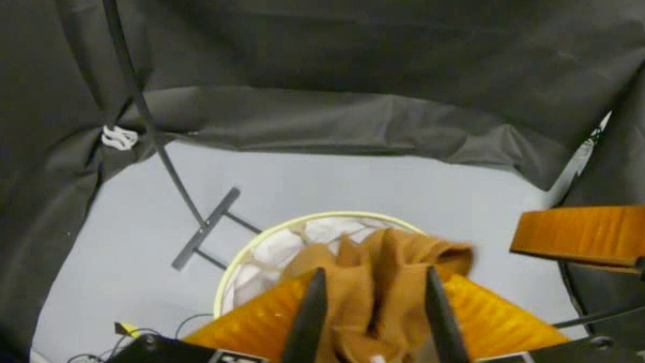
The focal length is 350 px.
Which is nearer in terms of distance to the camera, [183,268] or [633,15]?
[633,15]

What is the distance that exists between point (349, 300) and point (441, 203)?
3.226ft

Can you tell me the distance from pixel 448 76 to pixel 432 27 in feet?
0.592

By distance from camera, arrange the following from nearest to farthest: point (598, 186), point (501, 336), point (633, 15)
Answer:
point (501, 336) → point (633, 15) → point (598, 186)

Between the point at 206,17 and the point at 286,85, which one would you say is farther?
the point at 286,85

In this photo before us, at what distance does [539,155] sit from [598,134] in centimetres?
23.7

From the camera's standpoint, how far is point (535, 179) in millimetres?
1095

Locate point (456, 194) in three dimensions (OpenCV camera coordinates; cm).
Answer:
(44.9, 5.9, 109.9)

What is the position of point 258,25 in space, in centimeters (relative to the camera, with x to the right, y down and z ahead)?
(-15.7, -38.5, 68.3)

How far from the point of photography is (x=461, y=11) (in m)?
0.607

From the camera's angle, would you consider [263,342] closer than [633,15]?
Yes

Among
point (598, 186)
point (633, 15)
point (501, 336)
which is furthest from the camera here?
point (598, 186)

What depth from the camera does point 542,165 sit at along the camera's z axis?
3.433 feet

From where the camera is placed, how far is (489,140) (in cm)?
105.1

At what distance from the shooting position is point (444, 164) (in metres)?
1.154

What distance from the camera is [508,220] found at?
106.5 cm

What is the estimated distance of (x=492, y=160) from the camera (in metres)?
1.086

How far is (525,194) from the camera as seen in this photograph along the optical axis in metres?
1.120

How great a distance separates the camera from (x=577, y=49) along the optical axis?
2.089 ft

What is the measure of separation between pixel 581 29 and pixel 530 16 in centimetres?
16.3

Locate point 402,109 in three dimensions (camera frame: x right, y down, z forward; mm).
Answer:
(233, -237, 959)

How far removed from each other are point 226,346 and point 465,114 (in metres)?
1.008

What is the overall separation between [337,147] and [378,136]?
138mm
